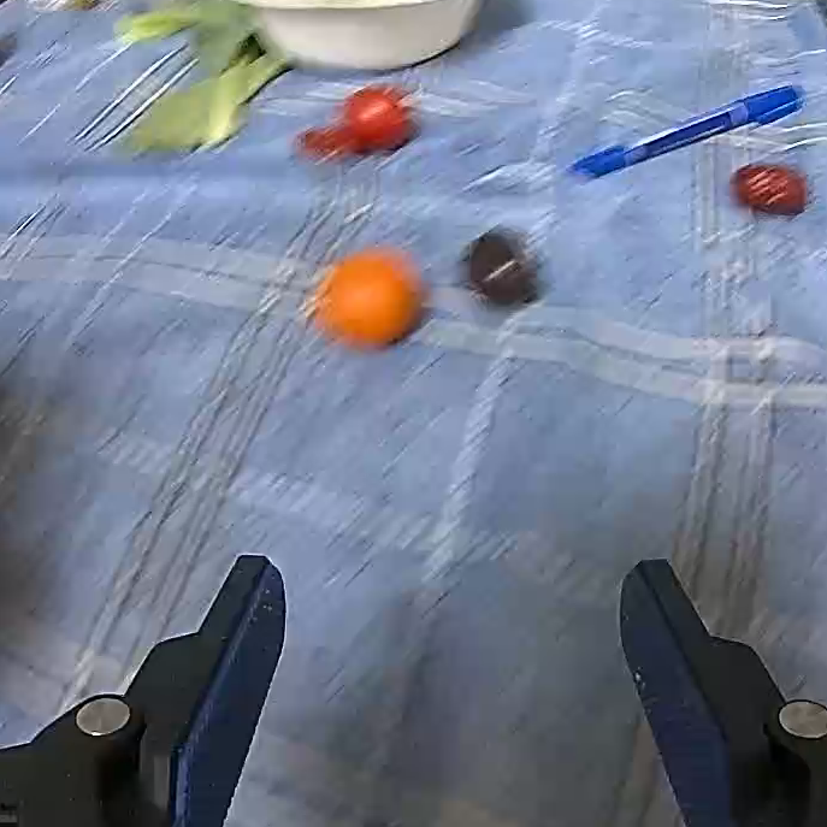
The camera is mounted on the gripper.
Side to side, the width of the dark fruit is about 2.5 centimeters.
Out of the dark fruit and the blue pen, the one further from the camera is the blue pen.
